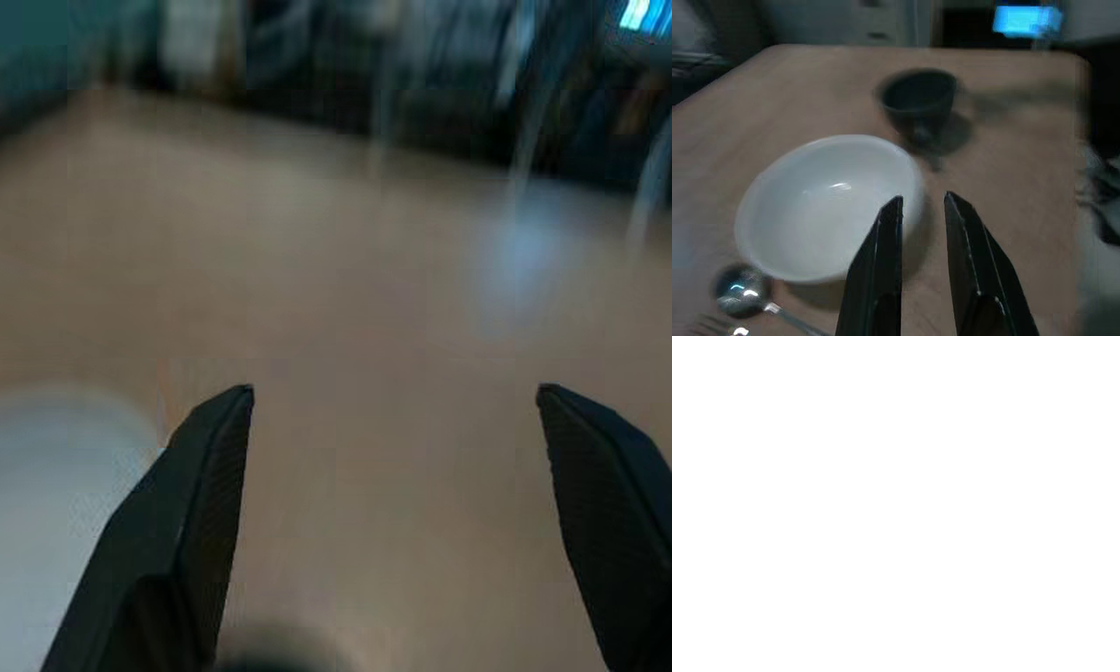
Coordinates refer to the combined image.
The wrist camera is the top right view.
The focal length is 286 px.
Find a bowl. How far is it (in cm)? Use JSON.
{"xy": [829, 203], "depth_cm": 29.5}
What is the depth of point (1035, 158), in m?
0.327
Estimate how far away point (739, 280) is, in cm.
25.0
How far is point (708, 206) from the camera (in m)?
0.324
